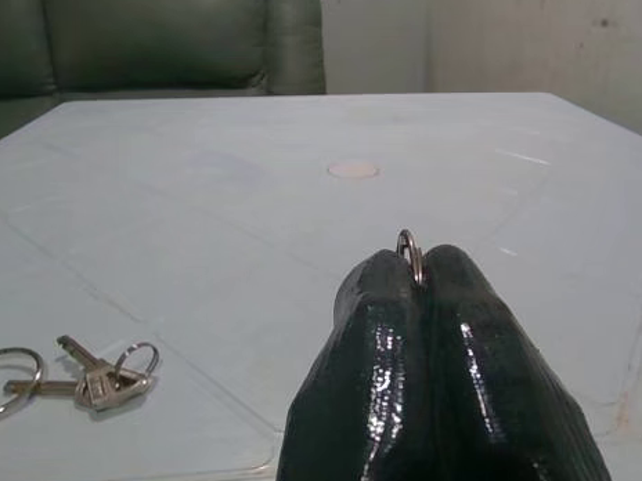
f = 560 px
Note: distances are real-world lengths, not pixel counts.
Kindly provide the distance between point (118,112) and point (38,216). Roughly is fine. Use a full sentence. The real-world distance between point (118,112) and point (38,216) is approximately 455 millimetres.
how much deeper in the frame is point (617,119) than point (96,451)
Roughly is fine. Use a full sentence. From the camera, point (617,119) is more distant than point (96,451) by 609 millimetres.
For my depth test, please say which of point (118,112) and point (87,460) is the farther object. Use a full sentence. Between point (118,112) and point (87,460), the one lying at greater depth is point (118,112).
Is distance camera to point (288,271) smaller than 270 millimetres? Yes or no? no
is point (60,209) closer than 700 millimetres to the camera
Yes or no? yes
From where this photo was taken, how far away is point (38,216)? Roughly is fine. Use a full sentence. Measured from the camera, point (38,216) is 437 millimetres away.
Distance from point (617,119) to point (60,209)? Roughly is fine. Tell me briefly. Straight-line distance, point (60,209) to point (617,119): 777 millimetres.
